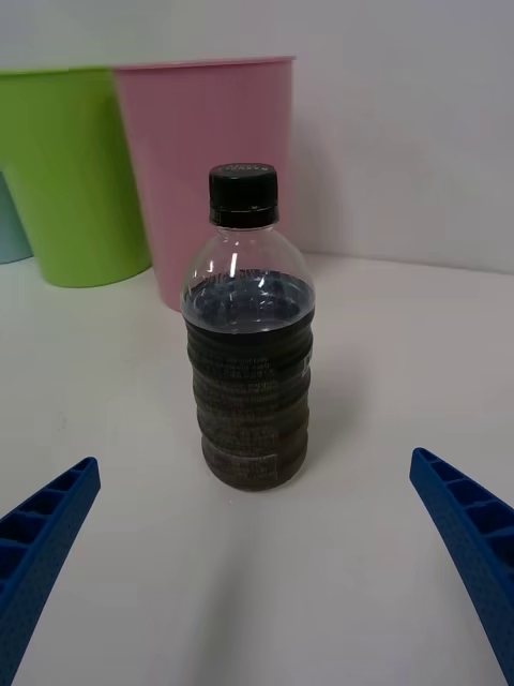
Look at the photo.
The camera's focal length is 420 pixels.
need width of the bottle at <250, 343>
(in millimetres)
Something like 62 millimetres.

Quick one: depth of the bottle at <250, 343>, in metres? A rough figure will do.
0.20 metres from the camera.

